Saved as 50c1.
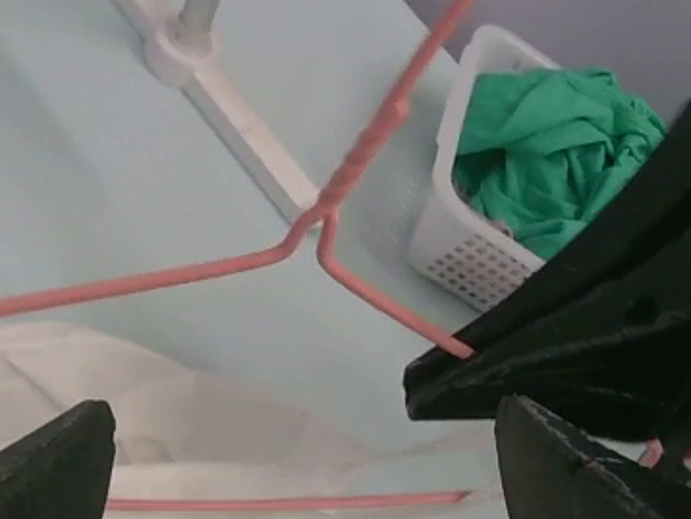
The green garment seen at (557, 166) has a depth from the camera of 65.1 cm.
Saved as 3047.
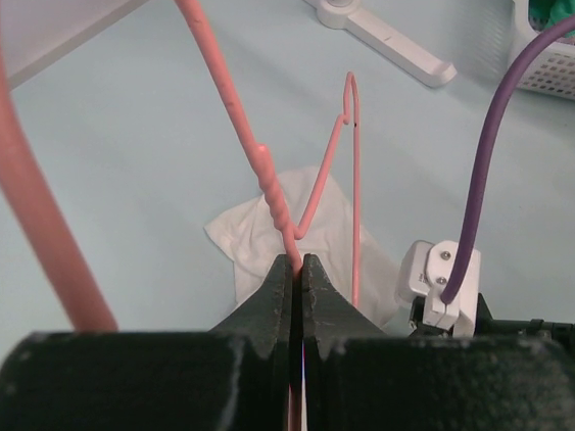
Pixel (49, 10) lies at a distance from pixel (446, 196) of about 54.3 cm.
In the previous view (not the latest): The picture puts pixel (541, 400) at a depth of 24.5 cm.
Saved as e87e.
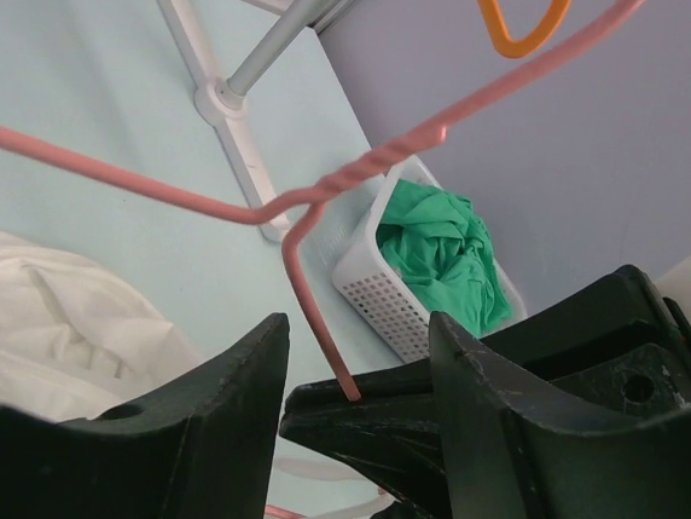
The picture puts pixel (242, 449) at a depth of 9.0 cm.
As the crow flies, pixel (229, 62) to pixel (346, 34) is 33.7 cm.
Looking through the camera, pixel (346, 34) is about 88.7 cm away.
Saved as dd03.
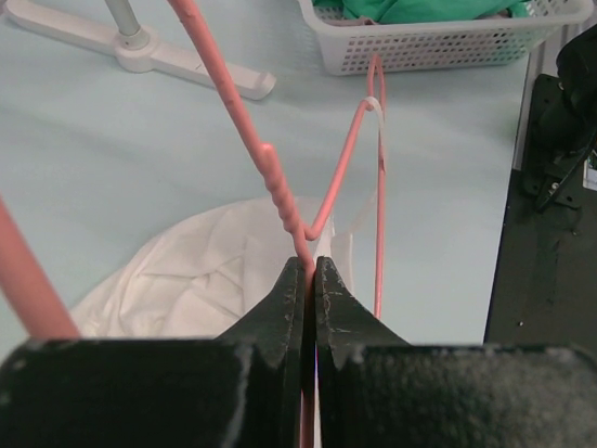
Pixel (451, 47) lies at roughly 50.8 cm from the camera.
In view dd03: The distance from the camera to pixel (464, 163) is 50.0 cm.
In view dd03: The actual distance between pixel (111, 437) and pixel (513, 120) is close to 59.8 cm.
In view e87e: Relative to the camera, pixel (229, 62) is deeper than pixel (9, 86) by 23.8 cm.
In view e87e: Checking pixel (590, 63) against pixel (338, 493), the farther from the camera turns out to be pixel (590, 63).
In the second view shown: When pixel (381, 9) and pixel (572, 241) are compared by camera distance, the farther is pixel (381, 9).
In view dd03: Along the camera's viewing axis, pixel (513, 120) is 53.2 cm out.
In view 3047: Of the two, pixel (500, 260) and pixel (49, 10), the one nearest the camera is pixel (500, 260).
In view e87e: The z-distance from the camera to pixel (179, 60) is 56.4 cm.
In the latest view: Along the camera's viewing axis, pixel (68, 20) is 55.4 cm out.
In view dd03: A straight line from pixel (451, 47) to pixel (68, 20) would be 49.1 cm long.
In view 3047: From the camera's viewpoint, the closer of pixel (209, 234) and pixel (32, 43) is pixel (209, 234).
